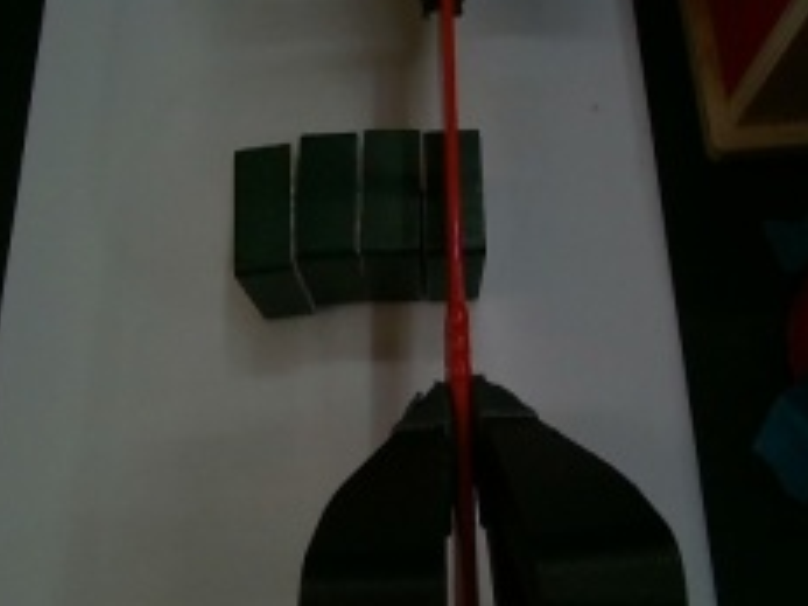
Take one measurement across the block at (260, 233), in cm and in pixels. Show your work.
Actual size ≈ 2.1 cm
Opposite edges: (234, 237), (293, 229)
Size in the image = √((293 - 234)² + (237 - 229)²) = 60 px
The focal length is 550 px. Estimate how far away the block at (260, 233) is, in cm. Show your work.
Distance = focal length · actual size / size in the image = 550 · 2.1 / 60 = 19.2 cm
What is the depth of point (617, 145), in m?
0.240
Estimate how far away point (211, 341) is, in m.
0.219
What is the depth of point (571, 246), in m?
0.229
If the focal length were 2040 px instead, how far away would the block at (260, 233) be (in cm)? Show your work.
Distance = focal length · actual size / size in the image = 2040 · 2.1 / 60 = 71.4 cm
